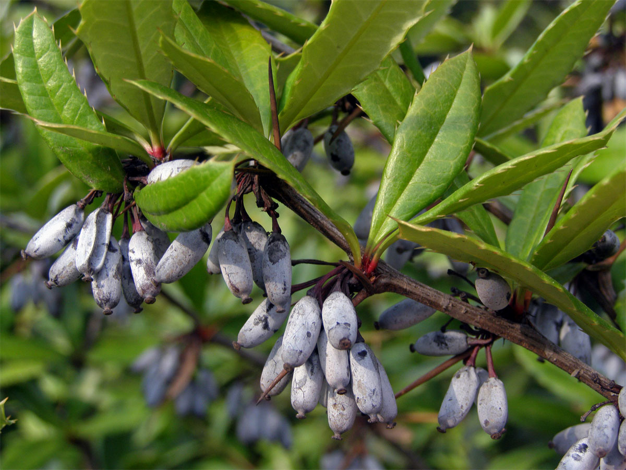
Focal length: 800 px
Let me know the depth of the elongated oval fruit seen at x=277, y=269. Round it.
The distance from the camera to the elongated oval fruit seen at x=277, y=269 is 10 centimetres.
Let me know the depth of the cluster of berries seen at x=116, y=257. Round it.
The distance from the camera to the cluster of berries seen at x=116, y=257 is 10 centimetres.
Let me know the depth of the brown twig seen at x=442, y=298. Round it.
The distance from the camera to the brown twig seen at x=442, y=298 is 10 centimetres.
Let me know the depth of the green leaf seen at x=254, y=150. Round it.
The distance from the camera to the green leaf seen at x=254, y=150 is 9 centimetres.
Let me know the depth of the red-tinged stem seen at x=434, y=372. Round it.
The distance from the camera to the red-tinged stem seen at x=434, y=372 is 11 centimetres.
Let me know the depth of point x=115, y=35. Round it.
The distance from the camera to point x=115, y=35 is 10 centimetres.
